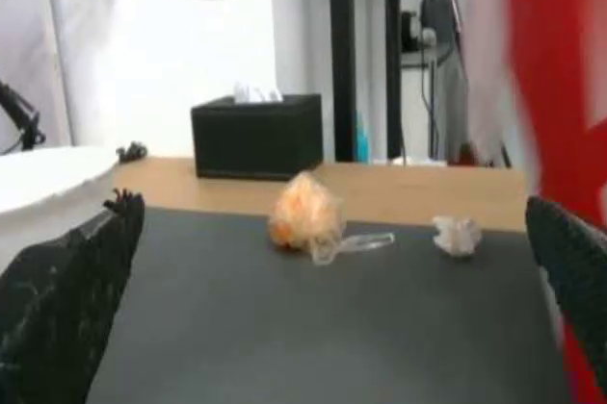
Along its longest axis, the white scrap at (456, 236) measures 4.6 cm.
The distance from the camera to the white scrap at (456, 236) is 47.8 cm.
